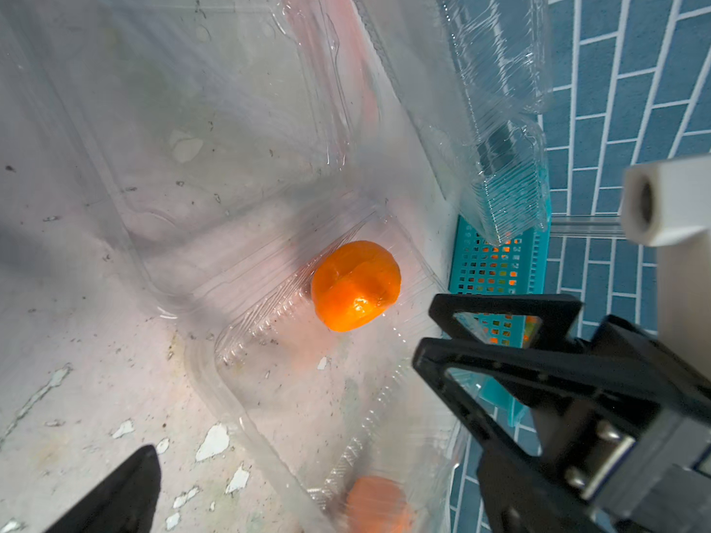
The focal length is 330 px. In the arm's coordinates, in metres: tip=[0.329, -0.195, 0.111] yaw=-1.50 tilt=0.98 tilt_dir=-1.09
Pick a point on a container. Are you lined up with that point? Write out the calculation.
Container: at (176, 54)
Spot straight below the gripper: (153, 358)
Gap right in the image: about 0.018 m
Gap up in the image: about 0.131 m
Image right, in the arm's axes = (cos(yaw), sin(yaw)) = (cos(-1.50), sin(-1.50)) = (0.071, -0.997)
Image up, in the arm's axes = (-sin(yaw), cos(yaw)) = (0.997, 0.071)
Move = gap right * image right + gap up * image up = 0.018 * (0.071, -0.997) + 0.131 * (0.997, 0.071) = (0.132, -0.009) m
New position = tip + move = (0.329, -0.195) + (0.132, -0.009) = (0.461, -0.204) m
Length of the move = sqrt(0.132^2 + (-0.009)^2) = 0.132 m
Lined up (within 0.02 m)? 0.132 >= 0.02, so no
